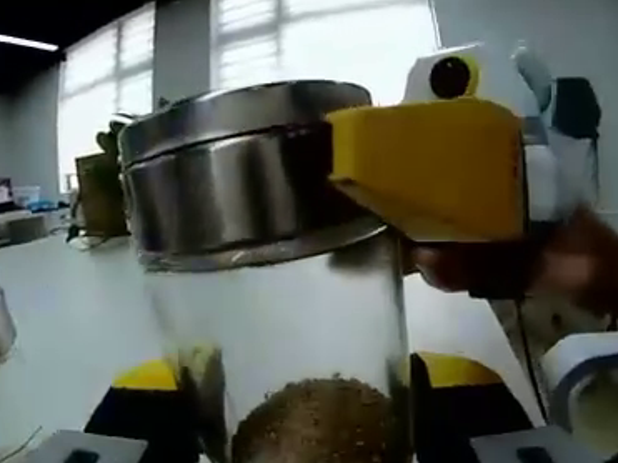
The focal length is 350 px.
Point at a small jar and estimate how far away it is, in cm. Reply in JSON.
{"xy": [274, 277], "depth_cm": 6.1}
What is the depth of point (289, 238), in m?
0.06
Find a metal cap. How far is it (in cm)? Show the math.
Pixel: (229, 189)
Edge pixels: (241, 90), (260, 264)
Size in the image = √((260 − 241)² + (264 − 90)²) = 175 px
True size ≈ 3.0 cm
Depth = focal length × true size / size in the image = 350 × 3.0 / 175 = 6.0 cm
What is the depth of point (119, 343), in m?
0.27
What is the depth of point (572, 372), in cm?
26.8
